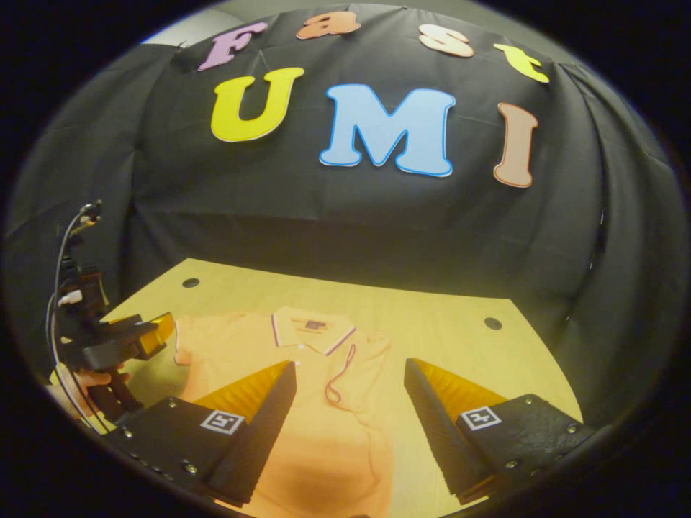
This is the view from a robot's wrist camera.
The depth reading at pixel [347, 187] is 0.583 m.
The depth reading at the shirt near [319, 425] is 0.244 m.
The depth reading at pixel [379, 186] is 0.575 m.
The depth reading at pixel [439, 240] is 0.609 m.
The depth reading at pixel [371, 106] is 0.495 m.
